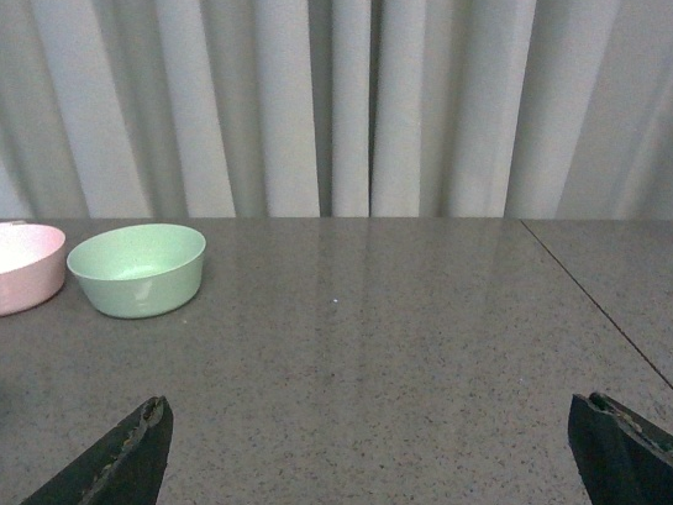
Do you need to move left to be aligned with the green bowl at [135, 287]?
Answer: yep
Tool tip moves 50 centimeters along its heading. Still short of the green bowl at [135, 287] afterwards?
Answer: nope
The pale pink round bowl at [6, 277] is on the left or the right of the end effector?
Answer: left
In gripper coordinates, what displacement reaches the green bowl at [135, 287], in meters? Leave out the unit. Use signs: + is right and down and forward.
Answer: (-0.155, 0.122, 0.270)
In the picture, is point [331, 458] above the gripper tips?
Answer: nope
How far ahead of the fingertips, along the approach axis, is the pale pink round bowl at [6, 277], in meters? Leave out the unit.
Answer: 0.284
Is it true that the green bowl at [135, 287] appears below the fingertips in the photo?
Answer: nope
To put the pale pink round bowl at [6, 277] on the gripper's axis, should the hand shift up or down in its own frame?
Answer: down
